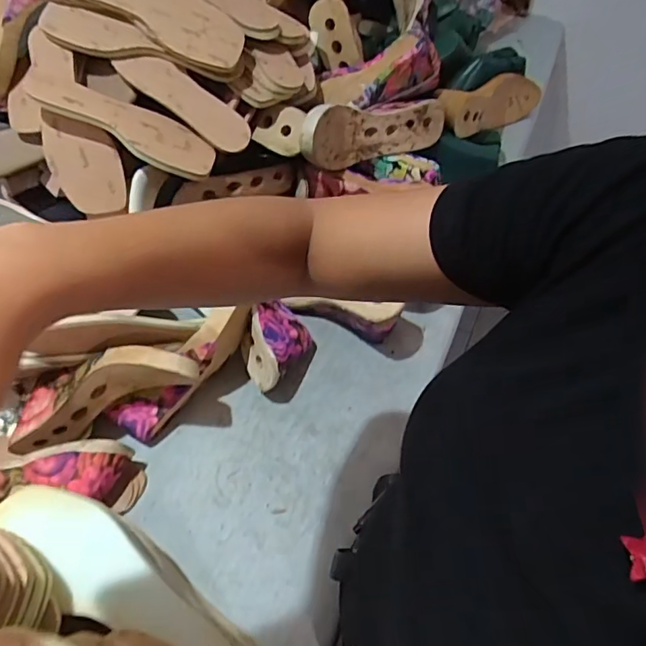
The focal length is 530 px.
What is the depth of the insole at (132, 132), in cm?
63.5
